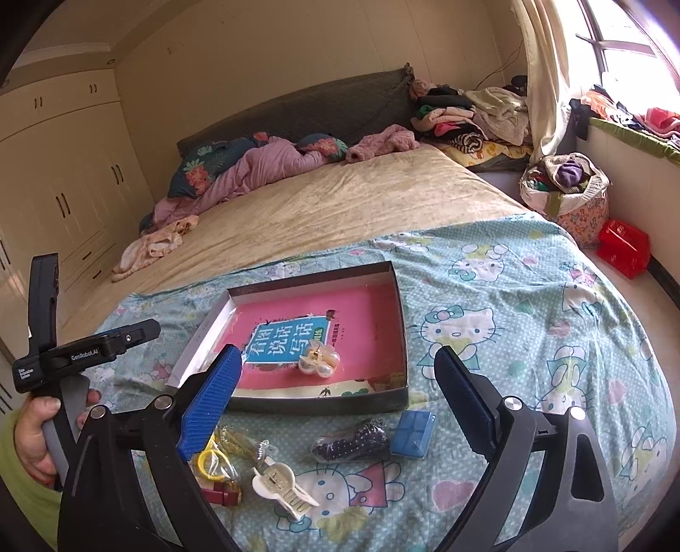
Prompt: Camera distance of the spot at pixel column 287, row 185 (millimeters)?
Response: 1290 mm.

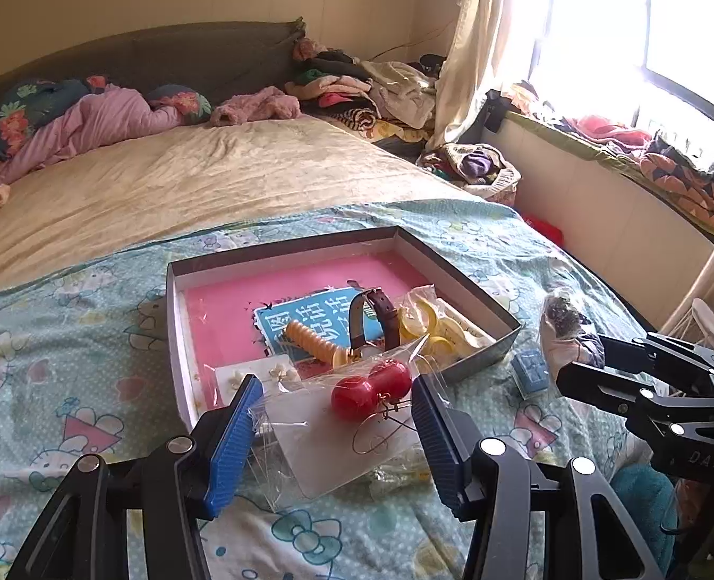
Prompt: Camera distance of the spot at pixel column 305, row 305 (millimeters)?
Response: 333 mm.

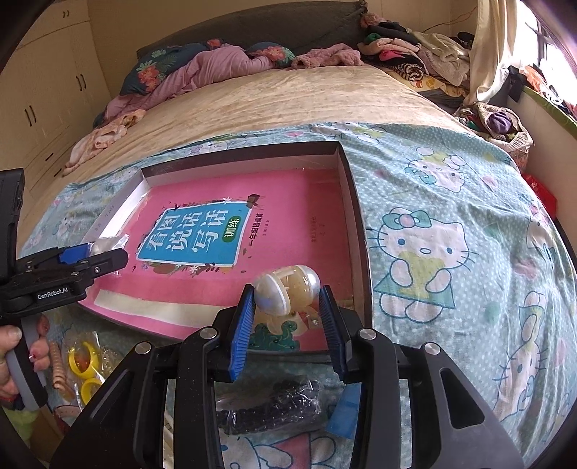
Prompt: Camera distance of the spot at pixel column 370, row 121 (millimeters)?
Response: 376 mm.

